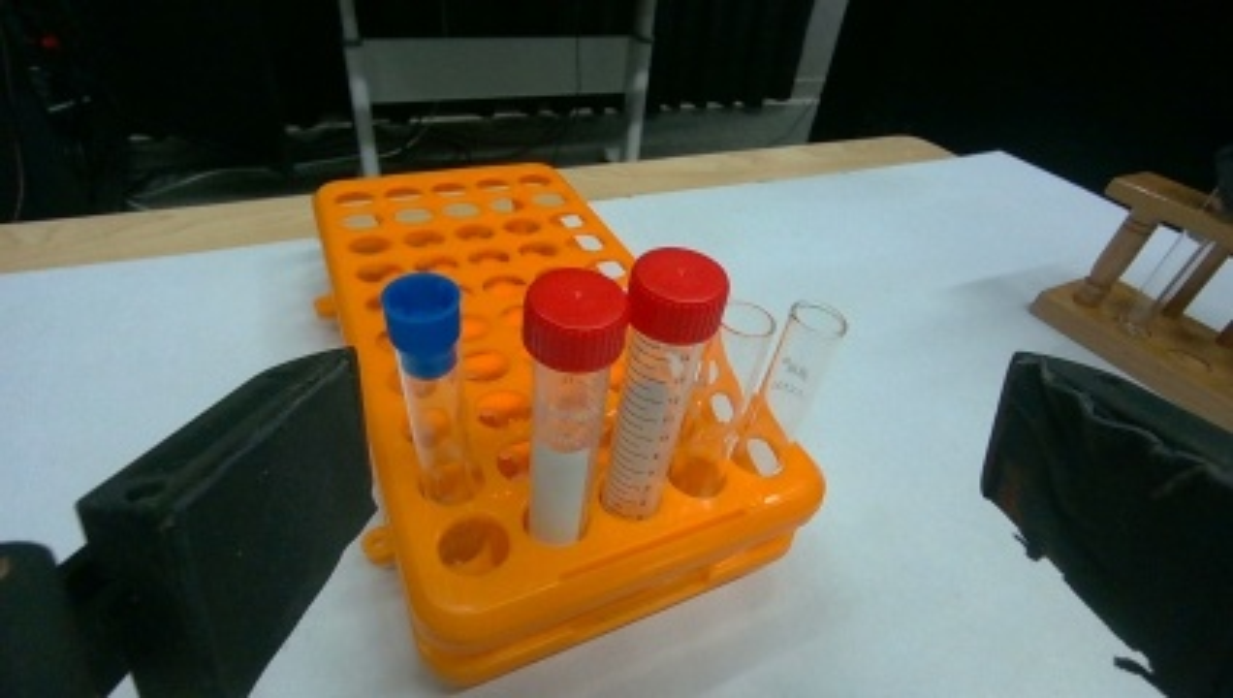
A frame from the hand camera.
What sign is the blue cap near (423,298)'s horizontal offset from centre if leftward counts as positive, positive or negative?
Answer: Positive.
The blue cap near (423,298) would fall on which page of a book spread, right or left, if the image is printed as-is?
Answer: Left.
